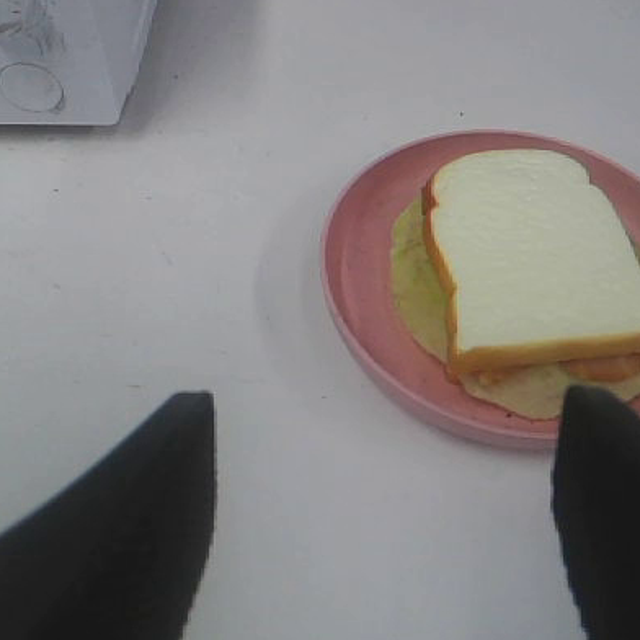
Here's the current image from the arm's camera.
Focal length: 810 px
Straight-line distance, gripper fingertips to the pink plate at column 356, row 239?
33.9 cm.
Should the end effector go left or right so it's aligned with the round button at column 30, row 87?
Left.
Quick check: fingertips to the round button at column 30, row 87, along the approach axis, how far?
38.9 cm.
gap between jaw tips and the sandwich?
28.2 cm.
